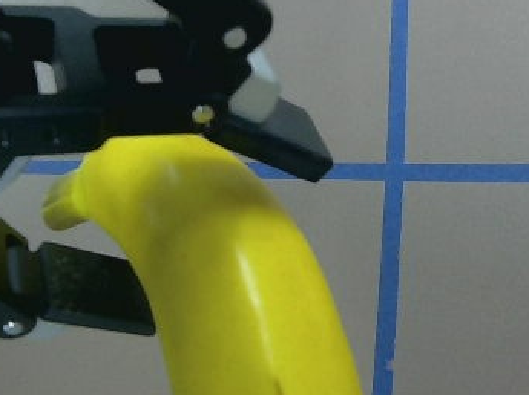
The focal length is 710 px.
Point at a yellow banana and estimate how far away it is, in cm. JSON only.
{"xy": [259, 362], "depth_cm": 14.1}
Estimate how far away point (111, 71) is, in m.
0.145
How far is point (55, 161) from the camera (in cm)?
49.0
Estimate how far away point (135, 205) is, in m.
0.183
